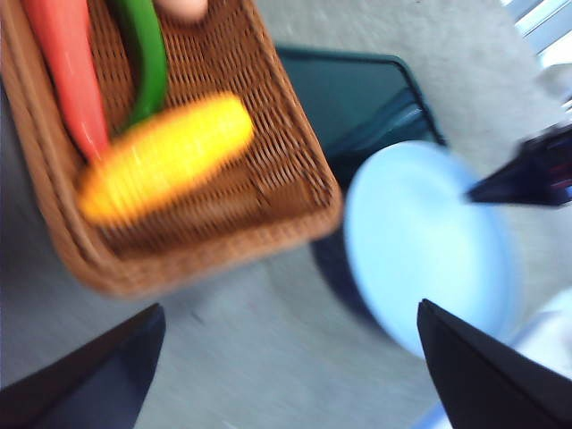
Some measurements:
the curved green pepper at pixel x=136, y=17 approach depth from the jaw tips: 23.8 cm
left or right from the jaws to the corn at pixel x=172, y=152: left
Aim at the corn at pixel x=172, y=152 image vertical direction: up
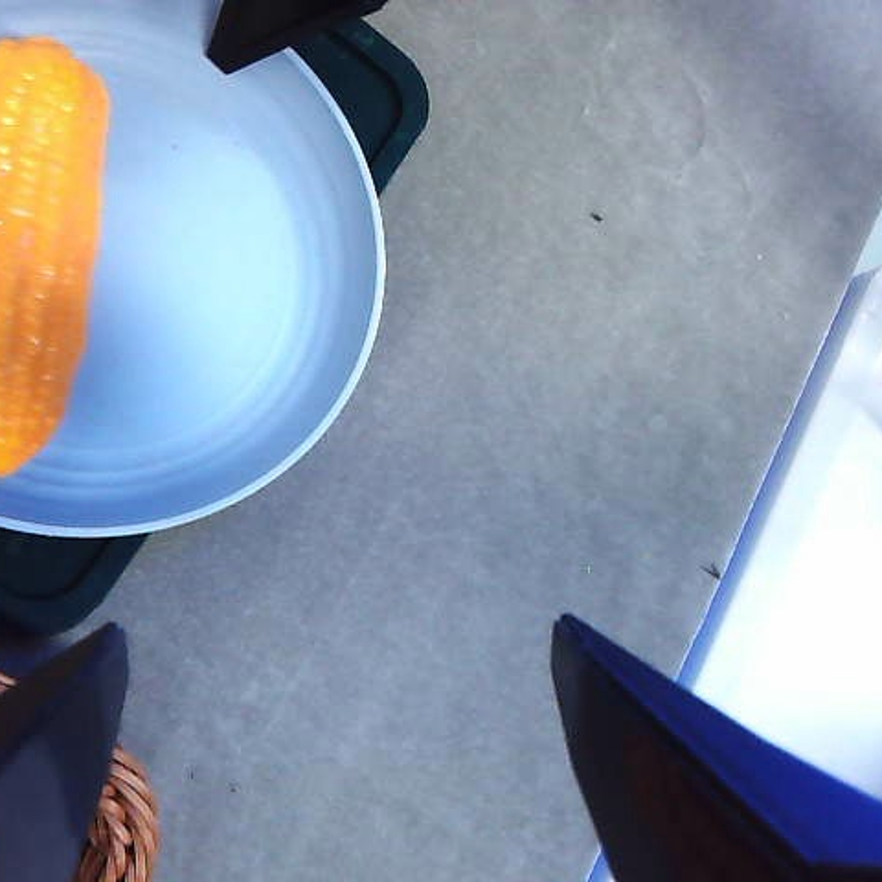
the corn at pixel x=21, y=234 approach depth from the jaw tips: 16.9 cm
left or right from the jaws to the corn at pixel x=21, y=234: left
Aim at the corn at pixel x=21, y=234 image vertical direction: up
